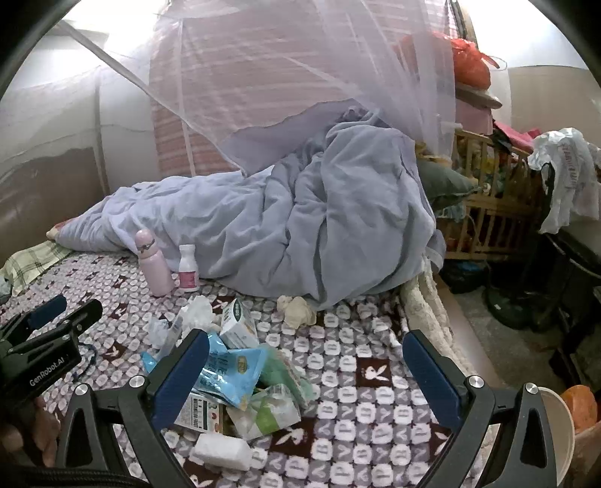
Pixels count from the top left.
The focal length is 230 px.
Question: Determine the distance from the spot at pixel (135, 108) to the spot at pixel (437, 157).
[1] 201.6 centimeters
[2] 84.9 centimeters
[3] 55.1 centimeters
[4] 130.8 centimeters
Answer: [1] 201.6 centimeters

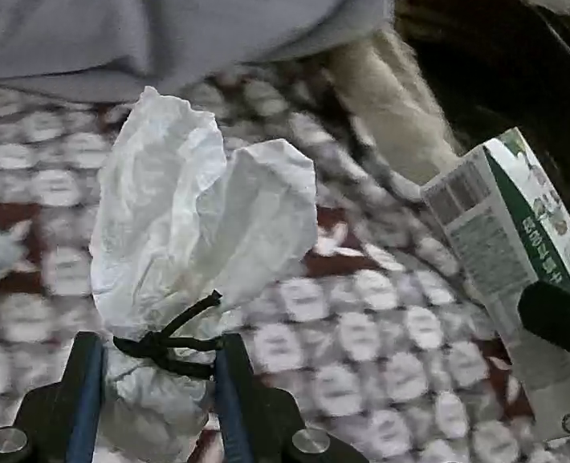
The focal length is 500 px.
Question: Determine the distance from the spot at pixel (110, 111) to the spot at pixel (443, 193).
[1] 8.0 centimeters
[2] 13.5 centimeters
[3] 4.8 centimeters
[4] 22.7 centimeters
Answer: [4] 22.7 centimeters

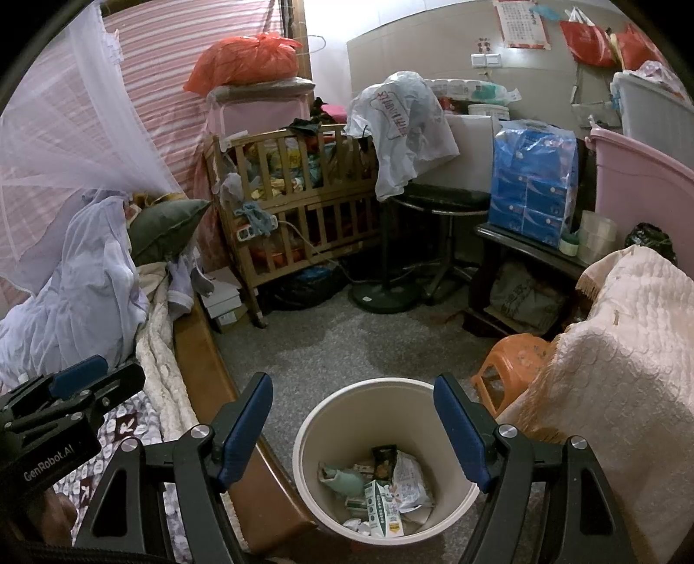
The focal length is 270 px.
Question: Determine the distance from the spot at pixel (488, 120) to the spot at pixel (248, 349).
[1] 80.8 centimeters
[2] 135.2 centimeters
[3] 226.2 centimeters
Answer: [2] 135.2 centimeters

